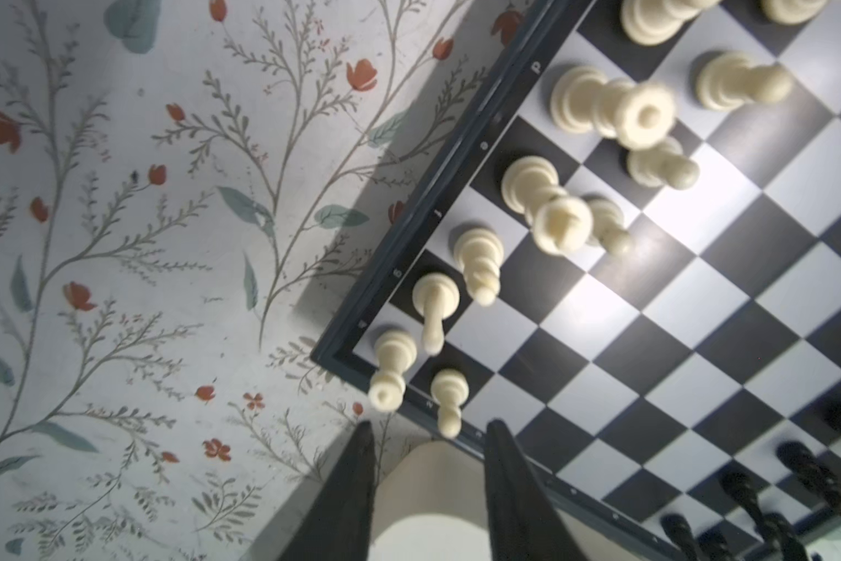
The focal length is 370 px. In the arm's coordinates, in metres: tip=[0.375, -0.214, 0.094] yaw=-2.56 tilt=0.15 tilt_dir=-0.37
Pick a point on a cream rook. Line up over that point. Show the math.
Cream rook: at (391, 368)
Going straight down, the gripper lands at: (437, 314)
Offset right in the picture ≈ -0.016 m
Offset up in the picture ≈ -0.013 m
Picture right, in the arm's axes = (cos(yaw), sin(yaw)) = (cos(-2.56), sin(-2.56)) = (-0.836, -0.549)
Picture up, in the arm's axes = (-sin(yaw), cos(yaw)) = (0.549, -0.836)
Move = offset right × picture right + offset up × picture up = -0.016 × (-0.836, -0.549) + (-0.013) × (0.549, -0.836) = (0.006, 0.020) m
Goal = tip + move = (0.375, -0.214) + (0.006, 0.020) = (0.381, -0.194) m
Distance to move = √(0.006² + 0.020²) = 0.021 m
Lined up already (within 0.02 m)? 0.021 ≥ 0.02, so no
